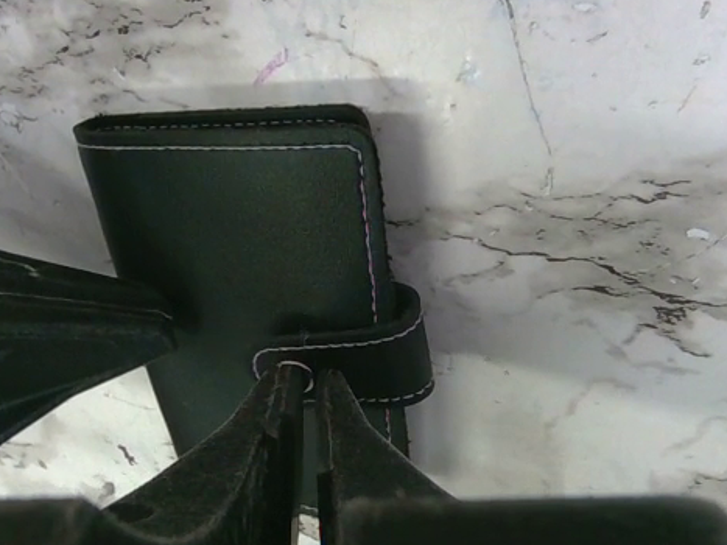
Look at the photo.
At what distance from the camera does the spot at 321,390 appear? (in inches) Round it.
5 inches
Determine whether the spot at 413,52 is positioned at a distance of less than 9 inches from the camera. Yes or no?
Yes
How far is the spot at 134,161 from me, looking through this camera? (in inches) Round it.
6 inches
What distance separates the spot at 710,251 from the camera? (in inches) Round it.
5 inches
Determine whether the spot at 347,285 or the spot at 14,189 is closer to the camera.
The spot at 347,285
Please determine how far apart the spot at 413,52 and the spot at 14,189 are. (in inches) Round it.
5 inches
